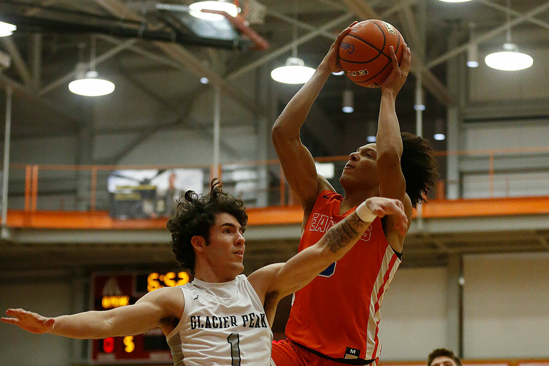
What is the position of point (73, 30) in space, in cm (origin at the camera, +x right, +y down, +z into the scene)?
(-359, -272, 1418)

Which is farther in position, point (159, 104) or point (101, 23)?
point (159, 104)

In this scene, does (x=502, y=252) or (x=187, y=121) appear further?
(x=187, y=121)

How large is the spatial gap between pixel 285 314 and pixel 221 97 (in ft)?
19.7

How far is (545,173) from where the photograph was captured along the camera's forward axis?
18.3 m

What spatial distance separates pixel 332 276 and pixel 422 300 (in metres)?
13.9

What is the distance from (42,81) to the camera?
21500 millimetres

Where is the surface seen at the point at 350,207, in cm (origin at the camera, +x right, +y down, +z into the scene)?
(43, 14, 447)

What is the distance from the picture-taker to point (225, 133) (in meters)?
20.8

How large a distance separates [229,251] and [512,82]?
16.5 meters

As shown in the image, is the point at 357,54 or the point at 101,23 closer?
the point at 357,54

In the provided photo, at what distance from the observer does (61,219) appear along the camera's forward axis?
54.2ft

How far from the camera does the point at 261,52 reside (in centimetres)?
2039

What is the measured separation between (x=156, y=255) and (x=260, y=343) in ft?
50.9

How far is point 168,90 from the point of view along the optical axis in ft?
69.6

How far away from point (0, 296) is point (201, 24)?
10.2 m

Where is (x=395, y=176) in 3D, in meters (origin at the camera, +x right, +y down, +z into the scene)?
(0.63, -0.04, 4.16)

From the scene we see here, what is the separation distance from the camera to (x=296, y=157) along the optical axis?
14.9ft

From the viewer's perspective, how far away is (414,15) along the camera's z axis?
17859mm

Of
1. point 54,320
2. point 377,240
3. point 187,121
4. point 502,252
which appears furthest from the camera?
point 187,121

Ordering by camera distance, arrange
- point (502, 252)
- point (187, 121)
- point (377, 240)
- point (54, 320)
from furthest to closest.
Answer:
1. point (187, 121)
2. point (502, 252)
3. point (377, 240)
4. point (54, 320)

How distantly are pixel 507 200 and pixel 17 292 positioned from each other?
1259 centimetres

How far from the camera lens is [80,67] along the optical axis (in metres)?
15.4
